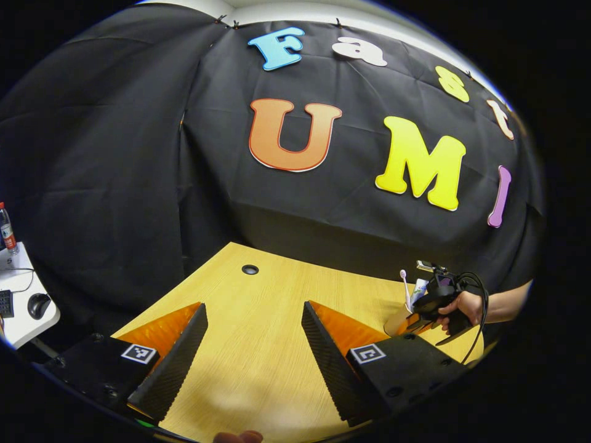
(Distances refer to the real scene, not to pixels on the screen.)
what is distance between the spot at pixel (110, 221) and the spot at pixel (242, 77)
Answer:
0.737 m
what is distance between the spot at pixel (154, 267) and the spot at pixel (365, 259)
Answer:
0.801 m
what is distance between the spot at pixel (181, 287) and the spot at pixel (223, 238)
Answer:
0.349 m
